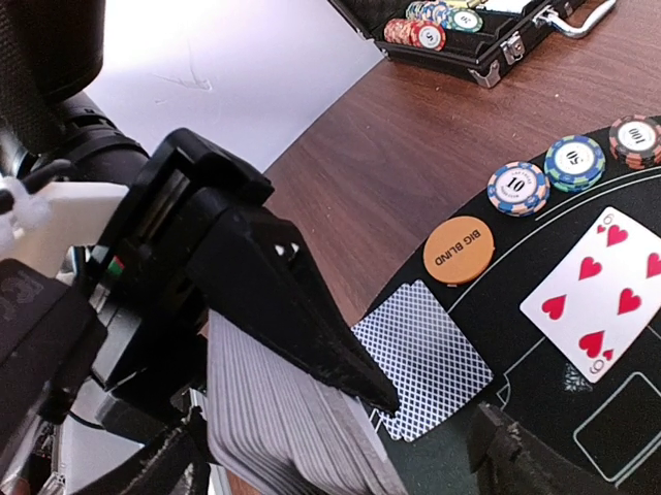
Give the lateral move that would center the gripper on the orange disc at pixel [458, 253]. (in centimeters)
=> 7.6 centimeters to the right
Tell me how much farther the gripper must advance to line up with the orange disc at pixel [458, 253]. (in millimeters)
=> ~132 millimeters
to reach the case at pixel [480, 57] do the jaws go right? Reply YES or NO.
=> YES
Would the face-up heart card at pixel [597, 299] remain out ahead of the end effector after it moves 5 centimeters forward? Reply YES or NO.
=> YES
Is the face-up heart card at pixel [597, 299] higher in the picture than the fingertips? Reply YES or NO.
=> YES
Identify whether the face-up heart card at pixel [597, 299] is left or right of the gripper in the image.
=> right
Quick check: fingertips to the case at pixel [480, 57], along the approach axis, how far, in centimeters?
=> ~23.9 centimeters
